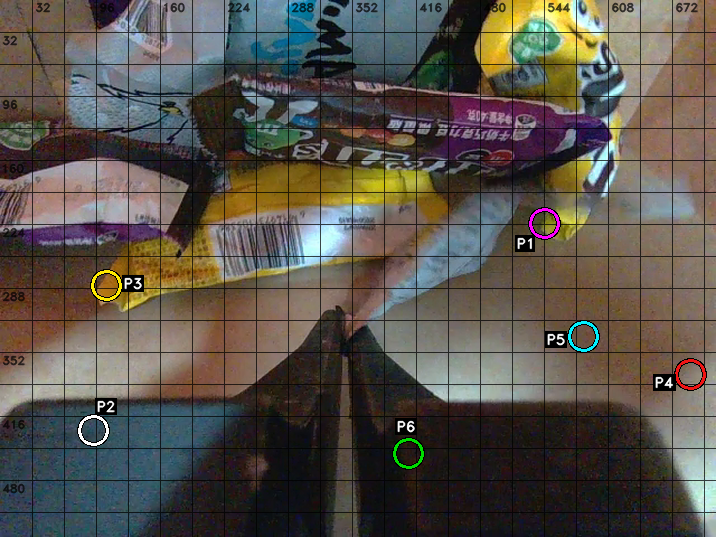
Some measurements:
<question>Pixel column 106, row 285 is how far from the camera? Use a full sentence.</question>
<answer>The camera depth at pixel column 106, row 285 is 14.8 centimeters.</answer>
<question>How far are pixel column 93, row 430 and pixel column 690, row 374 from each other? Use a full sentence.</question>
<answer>Pixel column 93, row 430 and pixel column 690, row 374 are 21.2 centimeters apart.</answer>
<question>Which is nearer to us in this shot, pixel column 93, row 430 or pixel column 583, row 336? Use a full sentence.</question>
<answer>Out of pixel column 93, row 430 and pixel column 583, row 336, closest to the camera is pixel column 93, row 430.</answer>
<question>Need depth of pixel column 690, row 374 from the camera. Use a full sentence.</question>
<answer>From the lens, pixel column 690, row 374 is about 17.3 centimeters away.</answer>
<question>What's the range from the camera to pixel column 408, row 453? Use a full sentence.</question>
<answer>From where the picture was taken, pixel column 408, row 453 is about 3.2 centimeters away.</answer>
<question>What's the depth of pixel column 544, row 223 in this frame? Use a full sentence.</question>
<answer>Measured from the camera, pixel column 544, row 223 is 18.9 centimeters away.</answer>
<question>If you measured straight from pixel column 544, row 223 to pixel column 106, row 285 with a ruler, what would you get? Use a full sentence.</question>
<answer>A string stretched from pixel column 544, row 223 to pixel column 106, row 285 would measure 17.3 centimeters.</answer>
